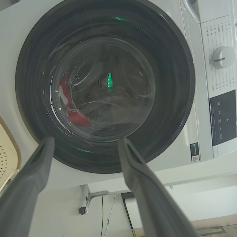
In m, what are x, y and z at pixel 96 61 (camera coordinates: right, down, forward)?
(-0.064, -0.166, 0.477)

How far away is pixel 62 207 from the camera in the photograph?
0.951 meters

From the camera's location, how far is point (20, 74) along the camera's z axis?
388 millimetres

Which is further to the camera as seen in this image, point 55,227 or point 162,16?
point 55,227

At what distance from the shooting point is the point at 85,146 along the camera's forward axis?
49.3 centimetres

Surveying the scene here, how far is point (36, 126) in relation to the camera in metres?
0.429

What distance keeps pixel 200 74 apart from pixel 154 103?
13.8 centimetres

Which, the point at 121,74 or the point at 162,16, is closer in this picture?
the point at 162,16

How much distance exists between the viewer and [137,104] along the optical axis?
49.2cm

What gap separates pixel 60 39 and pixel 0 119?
28.7cm

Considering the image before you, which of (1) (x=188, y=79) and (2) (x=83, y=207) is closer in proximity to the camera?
(1) (x=188, y=79)

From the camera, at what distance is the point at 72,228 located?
1.001 meters

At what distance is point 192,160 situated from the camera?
21.06 inches

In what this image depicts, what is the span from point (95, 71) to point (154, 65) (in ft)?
0.546

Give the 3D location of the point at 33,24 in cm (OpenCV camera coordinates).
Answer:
(-21.9, -24.8, 39.4)

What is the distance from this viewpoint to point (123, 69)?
483 millimetres

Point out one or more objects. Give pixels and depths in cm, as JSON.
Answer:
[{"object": "door", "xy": [174, 82], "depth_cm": 44.5}]

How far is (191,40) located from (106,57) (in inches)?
8.69
